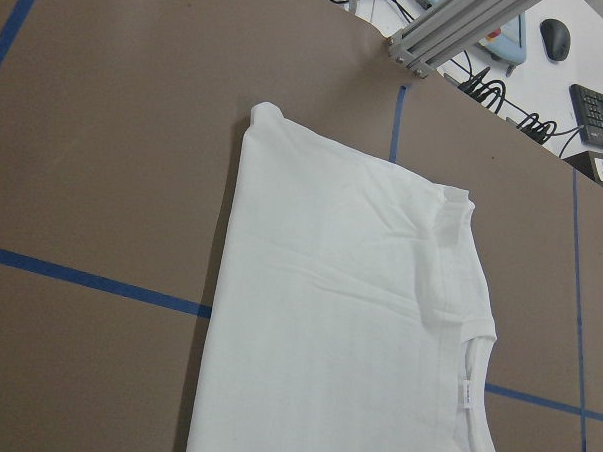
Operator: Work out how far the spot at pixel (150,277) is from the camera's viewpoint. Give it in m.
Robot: 0.376 meters
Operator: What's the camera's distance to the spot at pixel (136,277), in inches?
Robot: 14.6 inches
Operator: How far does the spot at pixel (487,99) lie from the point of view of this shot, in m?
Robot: 0.816 meters
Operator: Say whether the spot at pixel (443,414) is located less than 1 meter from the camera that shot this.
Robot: yes
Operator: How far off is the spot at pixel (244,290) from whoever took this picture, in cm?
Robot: 41.6 centimeters
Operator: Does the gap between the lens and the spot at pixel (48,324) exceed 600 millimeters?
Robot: no
